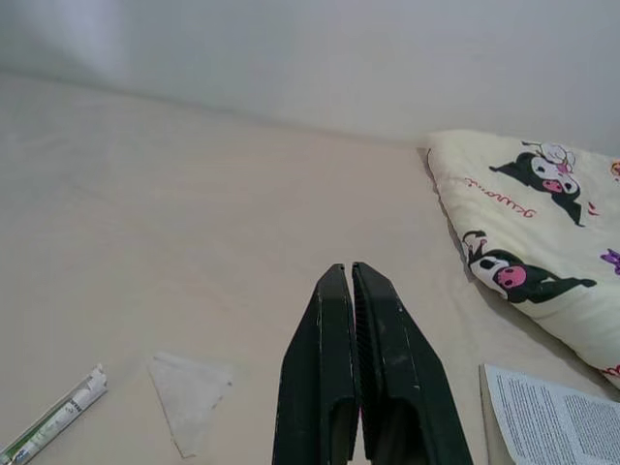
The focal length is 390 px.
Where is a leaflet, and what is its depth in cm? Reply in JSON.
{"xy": [552, 418], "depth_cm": 47.8}
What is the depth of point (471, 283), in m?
0.662
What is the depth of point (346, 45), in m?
0.909
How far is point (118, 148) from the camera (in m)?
0.824
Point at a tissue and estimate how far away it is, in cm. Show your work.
Pixel: (189, 397)
Opposite edges: (174, 442), (193, 360)
Size in the image = √((193 − 174)² + (442 − 360)²) = 84 px
Real size ≈ 9.2 cm
Depth = focal length × real size ÷ size in the image = 390 × 9.2 ÷ 84 = 42.7 cm
